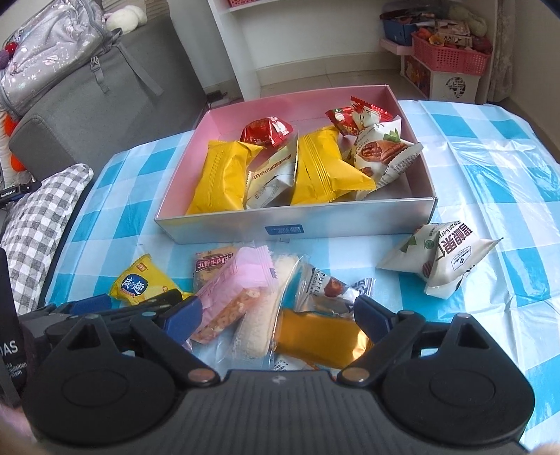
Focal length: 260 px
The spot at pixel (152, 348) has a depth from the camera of 2.5 inches.
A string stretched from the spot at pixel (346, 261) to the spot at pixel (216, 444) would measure 7.4 inches.
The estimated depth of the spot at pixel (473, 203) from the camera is 8.2 inches.
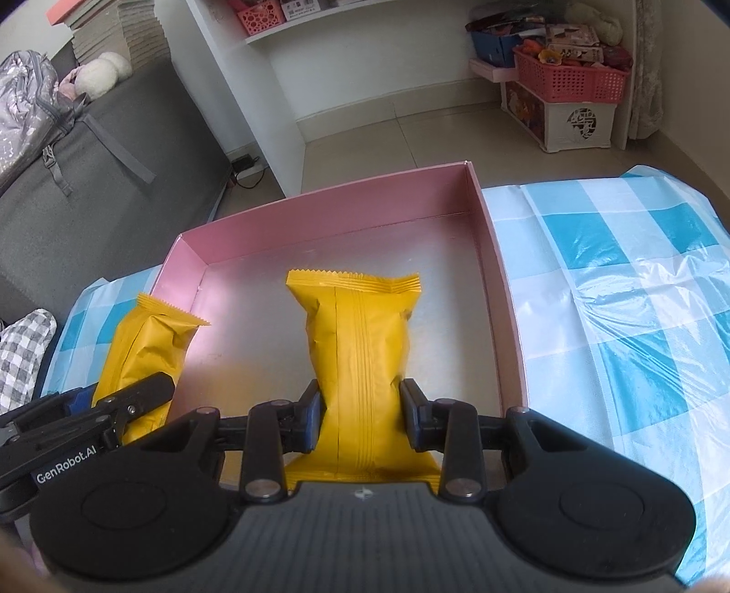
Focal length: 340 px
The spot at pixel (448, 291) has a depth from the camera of 8.2 inches.
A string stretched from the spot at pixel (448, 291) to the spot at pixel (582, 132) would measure 33.7 inches.
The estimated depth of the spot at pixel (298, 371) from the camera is 8.1 inches.
